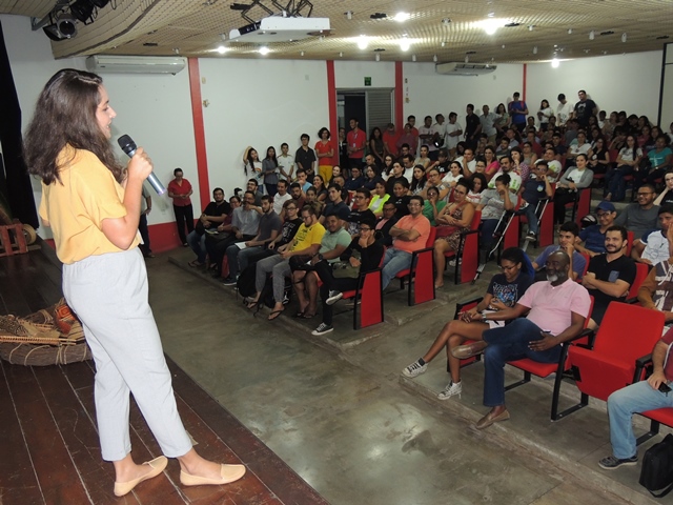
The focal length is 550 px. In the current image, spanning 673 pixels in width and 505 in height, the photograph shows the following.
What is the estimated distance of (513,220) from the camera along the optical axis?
6.84 meters

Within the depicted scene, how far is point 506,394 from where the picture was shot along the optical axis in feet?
13.5

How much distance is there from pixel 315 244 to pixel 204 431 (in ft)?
12.0

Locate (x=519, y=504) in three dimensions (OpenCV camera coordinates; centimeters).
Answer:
(104, 143, 315)

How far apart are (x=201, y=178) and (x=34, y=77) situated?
305 centimetres

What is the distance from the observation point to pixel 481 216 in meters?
6.73

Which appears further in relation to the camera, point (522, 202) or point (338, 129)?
point (338, 129)

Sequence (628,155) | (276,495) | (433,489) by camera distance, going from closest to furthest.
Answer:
1. (276,495)
2. (433,489)
3. (628,155)

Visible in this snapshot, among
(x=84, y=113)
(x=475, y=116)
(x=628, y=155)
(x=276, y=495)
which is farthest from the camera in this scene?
(x=475, y=116)

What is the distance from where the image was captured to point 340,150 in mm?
11977

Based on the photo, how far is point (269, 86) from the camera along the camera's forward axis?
10.7 meters

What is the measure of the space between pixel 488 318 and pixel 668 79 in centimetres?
886

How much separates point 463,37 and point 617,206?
3.49 meters

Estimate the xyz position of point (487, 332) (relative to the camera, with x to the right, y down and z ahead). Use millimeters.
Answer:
(1083, 577, 3979)

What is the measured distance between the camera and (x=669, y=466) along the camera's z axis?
288 cm

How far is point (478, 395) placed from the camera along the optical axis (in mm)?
4148

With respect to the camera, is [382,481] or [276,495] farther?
[382,481]

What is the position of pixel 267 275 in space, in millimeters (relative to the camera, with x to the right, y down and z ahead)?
(-797, 261, 6410)

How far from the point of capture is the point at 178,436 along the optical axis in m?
1.92

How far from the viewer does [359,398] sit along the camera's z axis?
14.8 feet

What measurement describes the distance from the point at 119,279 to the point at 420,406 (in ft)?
10.1

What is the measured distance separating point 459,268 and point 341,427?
2.97m

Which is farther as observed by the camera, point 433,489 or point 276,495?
point 433,489
